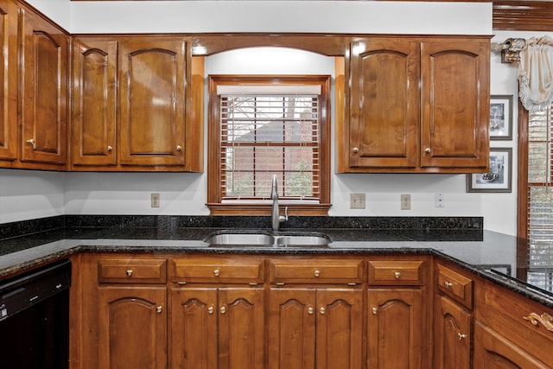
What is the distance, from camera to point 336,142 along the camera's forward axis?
2506mm

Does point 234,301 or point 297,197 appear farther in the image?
point 297,197

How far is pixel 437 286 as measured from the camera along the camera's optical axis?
183cm

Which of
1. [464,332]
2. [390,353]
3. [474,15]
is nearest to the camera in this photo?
[464,332]

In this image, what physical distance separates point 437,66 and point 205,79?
1.63 meters

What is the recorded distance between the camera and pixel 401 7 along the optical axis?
2248mm

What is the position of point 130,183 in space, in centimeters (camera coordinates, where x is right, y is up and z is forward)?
(-109, 1, 254)

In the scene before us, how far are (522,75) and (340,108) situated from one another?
53.0 inches

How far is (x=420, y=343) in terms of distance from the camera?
6.13ft

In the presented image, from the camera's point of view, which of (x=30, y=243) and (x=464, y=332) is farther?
(x=30, y=243)

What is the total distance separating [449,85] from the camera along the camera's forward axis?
2176 mm

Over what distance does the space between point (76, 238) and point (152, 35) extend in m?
1.37

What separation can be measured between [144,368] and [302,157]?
5.69ft

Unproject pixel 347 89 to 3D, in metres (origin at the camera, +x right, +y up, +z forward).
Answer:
(0.46, 0.61, 2.18)

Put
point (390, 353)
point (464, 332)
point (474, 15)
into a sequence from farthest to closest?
1. point (474, 15)
2. point (390, 353)
3. point (464, 332)

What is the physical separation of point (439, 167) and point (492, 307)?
40.2 inches

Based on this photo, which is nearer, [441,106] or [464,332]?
[464,332]

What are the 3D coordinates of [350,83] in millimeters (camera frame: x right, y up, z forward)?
(473, 648, 2180)

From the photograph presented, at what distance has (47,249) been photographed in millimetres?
1773

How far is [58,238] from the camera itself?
2072 mm

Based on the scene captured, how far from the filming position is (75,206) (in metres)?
2.54

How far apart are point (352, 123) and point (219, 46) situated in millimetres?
1005

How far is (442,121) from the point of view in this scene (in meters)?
2.17
